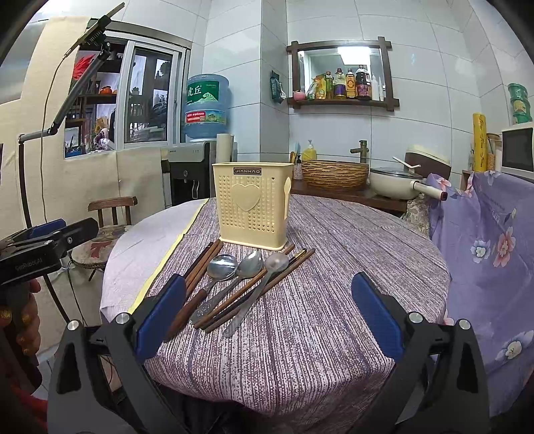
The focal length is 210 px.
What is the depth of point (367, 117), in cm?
110.7
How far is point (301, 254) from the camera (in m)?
0.34
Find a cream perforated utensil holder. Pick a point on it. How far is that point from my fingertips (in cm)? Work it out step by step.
Where the fingertips would meet: pixel (269, 272), depth ≈ 12.9 cm
Cream perforated utensil holder: pixel (253, 192), depth ≈ 34.8 cm
Forward = object depth - fingertip depth = 34.8 - 12.9 = 21.9 cm
Right of the fingertips ≈ -2.6 cm
Down from the fingertips ≈ -7.6 cm
Straight-line distance = √(forward² + right² + down²) = √(21.9² + (-2.6)² + (-7.6)²) = 23.3 cm
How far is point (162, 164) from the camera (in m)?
1.08
